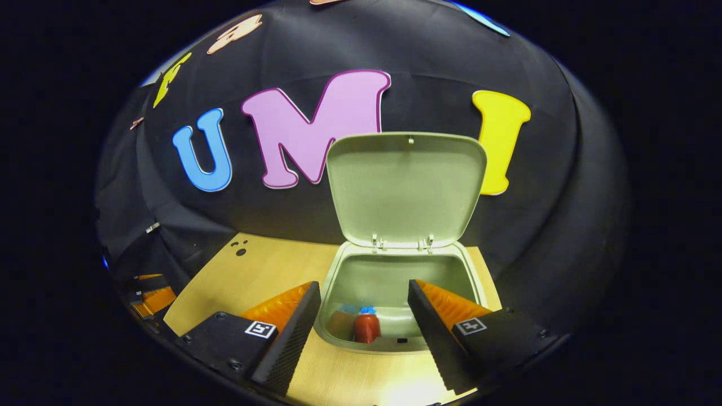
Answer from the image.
Could you estimate how far point <266, 227> is from the camera?
1: 644mm
2: 1001mm
-> 1
need distance the bin near <338, 293> to point <418, 134>
1: 251mm
2: 514mm
3: 2152mm
4: 1052mm
-> 1
What's the range from the camera to point <251, 232>?
1: 706mm
2: 1545mm
-> 1
Compute the depth of the bin near <338, 293> in camera coordinates.
1: 514mm
2: 238mm
-> 2
Of point <271, 305> and point <447, 166>, which has the smaller depth?
1: point <271, 305>
2: point <447, 166>
-> 1
Find the real distance, not the image one, between point <251, 232> and point <266, 227>.
1: 258mm
2: 141mm
-> 2
Need to know if point <352, 93> is further from the camera than point <418, 134>.
1: No
2: Yes
-> 2
is point <315, 256> further away than 900mm from cam
1: Yes
2: No
-> 2
